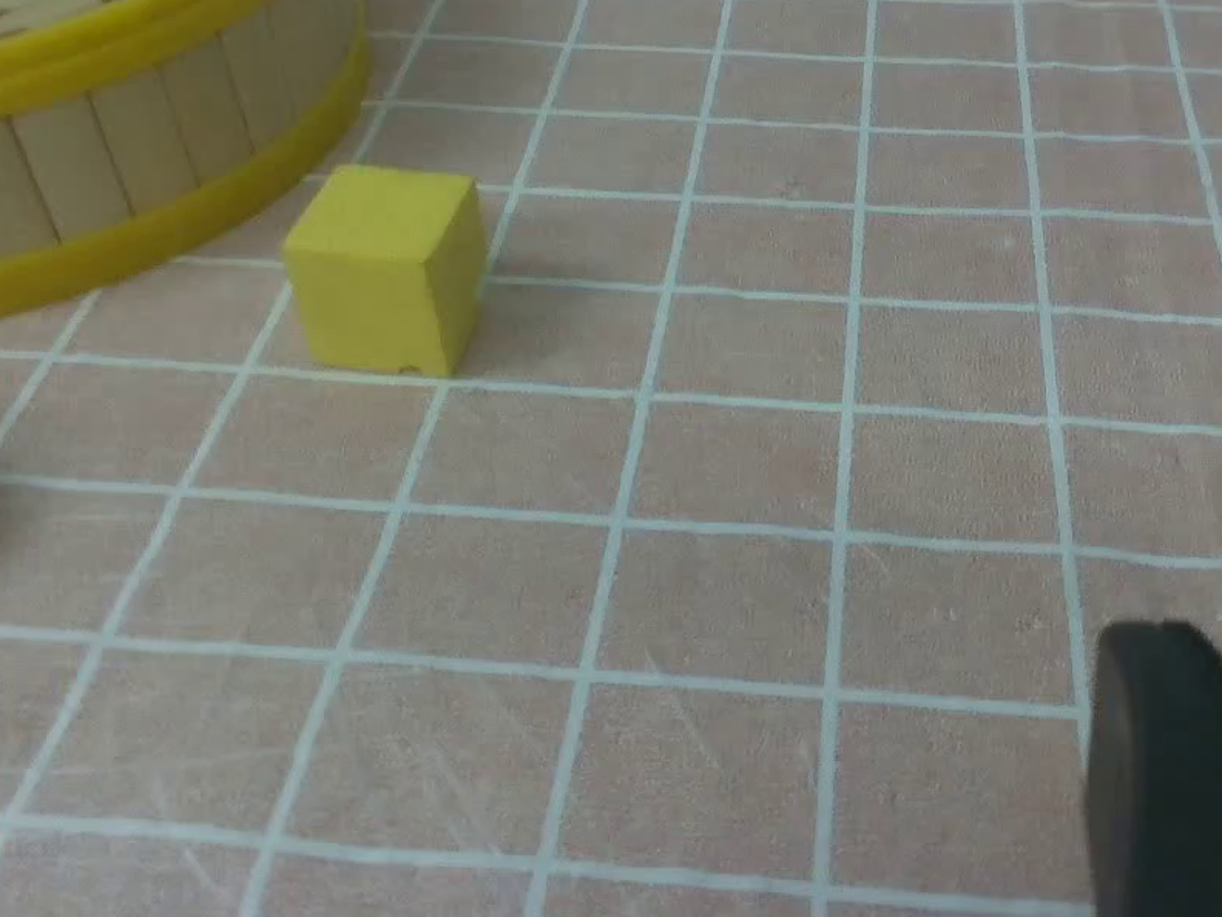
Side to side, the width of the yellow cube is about 4.5 centimetres.
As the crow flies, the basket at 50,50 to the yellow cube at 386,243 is 9.2 centimetres.
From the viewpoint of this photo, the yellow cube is 31.8 centimetres away.
